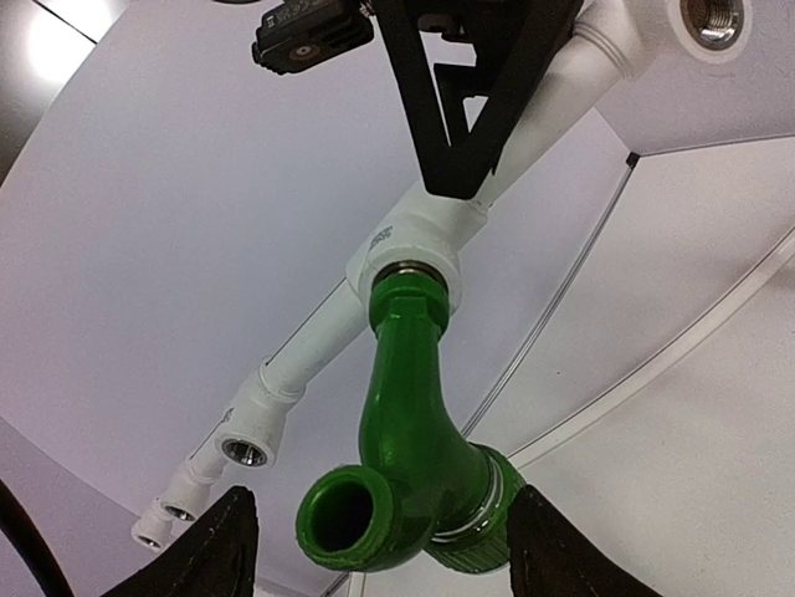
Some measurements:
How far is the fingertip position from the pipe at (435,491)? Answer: 1.7 cm from the fingertips.
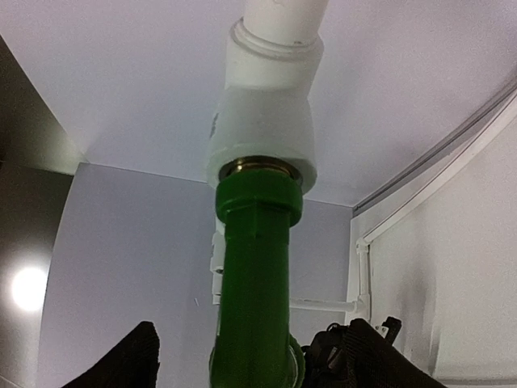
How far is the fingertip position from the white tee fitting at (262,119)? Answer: 7.5 cm from the fingertips.
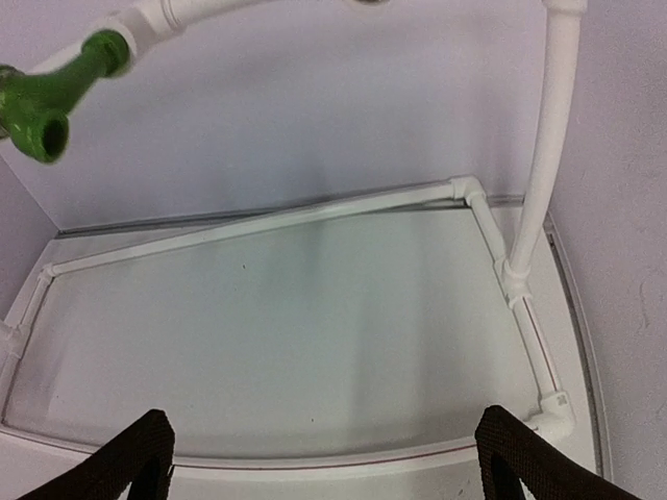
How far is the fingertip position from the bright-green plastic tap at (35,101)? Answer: 16.9 cm from the fingertips.
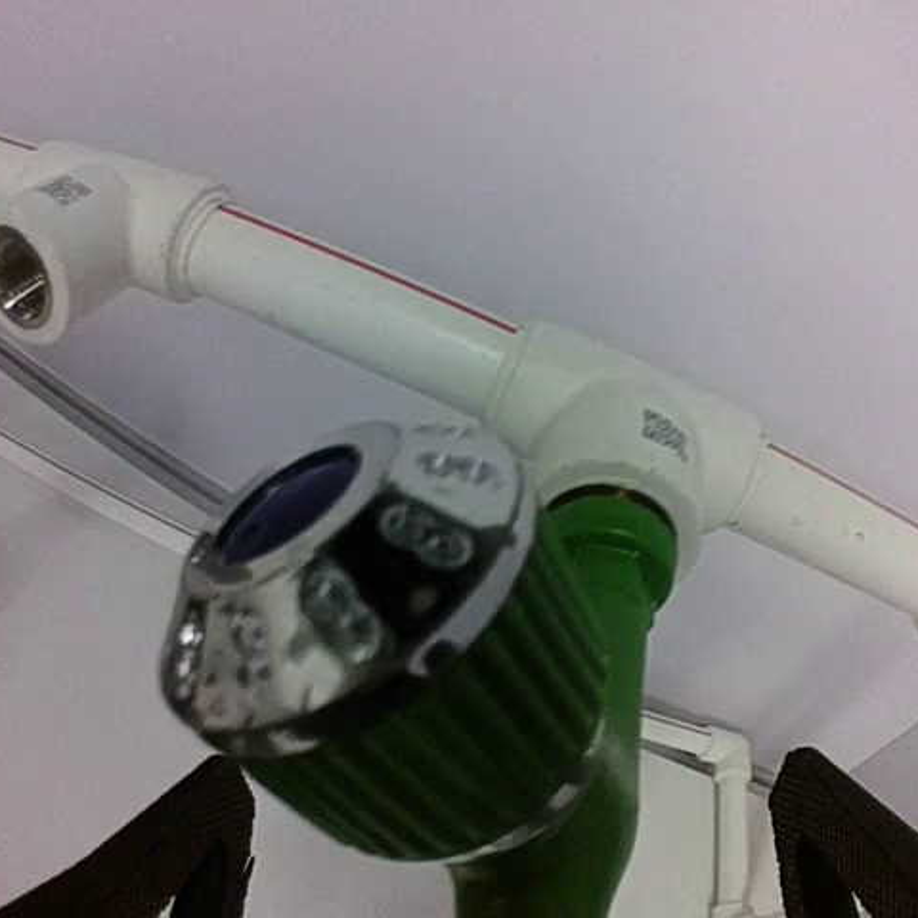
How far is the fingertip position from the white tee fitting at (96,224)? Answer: 15.2 cm from the fingertips.
